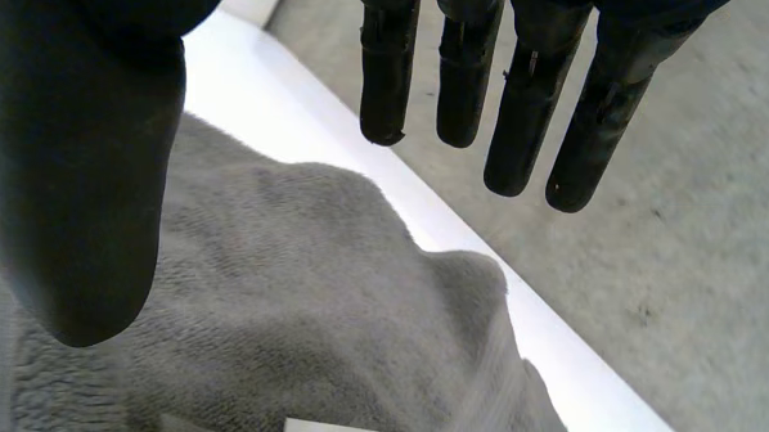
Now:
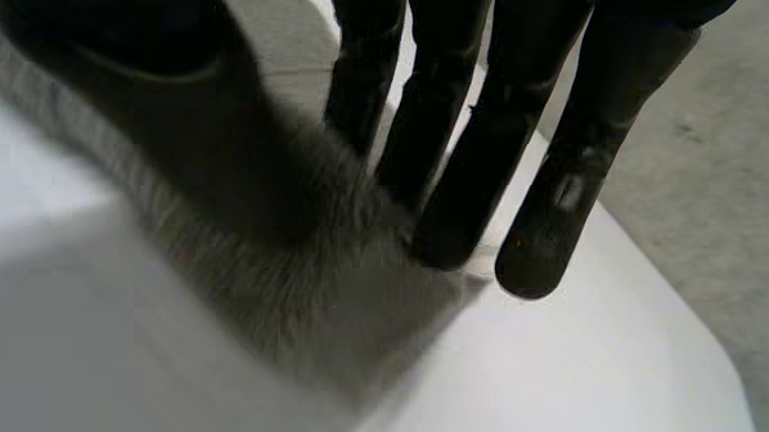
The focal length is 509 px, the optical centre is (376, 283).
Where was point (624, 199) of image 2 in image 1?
out of view
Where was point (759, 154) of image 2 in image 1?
out of view
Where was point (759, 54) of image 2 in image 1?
out of view
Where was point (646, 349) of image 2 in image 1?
out of view
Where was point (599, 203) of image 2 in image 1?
out of view
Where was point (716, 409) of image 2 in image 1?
out of view
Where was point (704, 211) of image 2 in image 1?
out of view
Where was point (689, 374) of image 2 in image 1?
out of view
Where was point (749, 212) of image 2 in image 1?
out of view
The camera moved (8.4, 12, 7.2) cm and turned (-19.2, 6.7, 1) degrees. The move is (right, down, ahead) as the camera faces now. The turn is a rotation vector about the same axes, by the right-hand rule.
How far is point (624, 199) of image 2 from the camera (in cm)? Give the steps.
Match in image 1: out of view, so can't triangulate
Depth ~ 56.0 cm
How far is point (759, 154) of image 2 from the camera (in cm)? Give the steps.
Match in image 1: out of view, so can't triangulate
Depth ~ 49.1 cm
